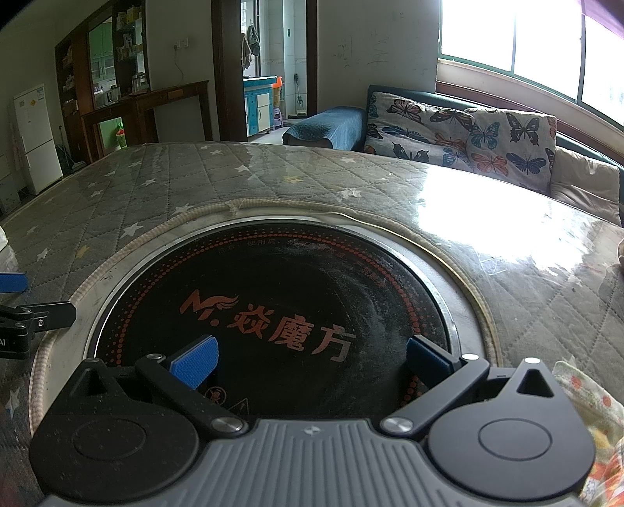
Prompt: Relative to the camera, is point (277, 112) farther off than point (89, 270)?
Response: yep

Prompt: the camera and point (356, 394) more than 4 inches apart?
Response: yep

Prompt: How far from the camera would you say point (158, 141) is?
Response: 92.0 inches

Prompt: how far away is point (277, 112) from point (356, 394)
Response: 151.1 inches

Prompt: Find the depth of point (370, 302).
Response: 7.3 inches

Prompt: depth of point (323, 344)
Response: 6.3 inches

